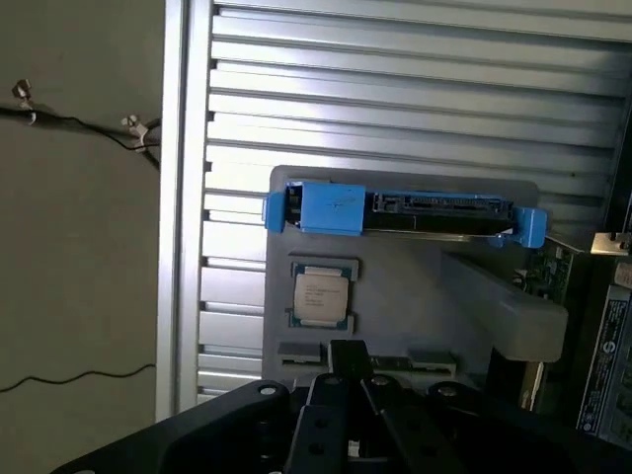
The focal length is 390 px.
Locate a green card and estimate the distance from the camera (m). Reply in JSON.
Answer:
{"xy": [549, 276], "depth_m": 0.254}

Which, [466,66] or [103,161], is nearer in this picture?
[466,66]

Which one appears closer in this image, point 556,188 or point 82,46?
point 556,188

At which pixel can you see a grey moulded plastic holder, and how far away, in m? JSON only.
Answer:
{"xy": [414, 286], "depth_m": 0.319}

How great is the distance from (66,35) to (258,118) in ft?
3.654

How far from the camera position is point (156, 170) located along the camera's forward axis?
1.122m

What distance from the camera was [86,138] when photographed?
3.660ft

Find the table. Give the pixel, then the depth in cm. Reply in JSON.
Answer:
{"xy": [395, 79], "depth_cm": 30.3}

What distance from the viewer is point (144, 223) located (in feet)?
3.765

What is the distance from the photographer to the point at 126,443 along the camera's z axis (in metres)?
0.079

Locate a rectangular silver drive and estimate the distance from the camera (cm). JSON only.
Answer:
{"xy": [406, 209], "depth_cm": 16.4}

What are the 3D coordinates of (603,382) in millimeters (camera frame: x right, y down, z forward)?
(239, 117, 318)

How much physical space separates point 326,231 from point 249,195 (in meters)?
0.172

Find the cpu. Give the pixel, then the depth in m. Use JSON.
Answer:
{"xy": [321, 296], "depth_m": 0.307}

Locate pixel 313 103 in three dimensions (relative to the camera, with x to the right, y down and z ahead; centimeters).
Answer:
(-0.2, -10.9, 30.5)

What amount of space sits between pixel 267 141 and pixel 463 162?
0.522 ft

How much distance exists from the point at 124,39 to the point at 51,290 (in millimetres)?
782

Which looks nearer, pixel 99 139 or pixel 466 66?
pixel 466 66

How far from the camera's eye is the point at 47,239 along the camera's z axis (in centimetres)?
117.2

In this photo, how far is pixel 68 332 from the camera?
1.217m

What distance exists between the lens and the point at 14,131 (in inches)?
44.29

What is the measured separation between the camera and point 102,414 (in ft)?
4.124
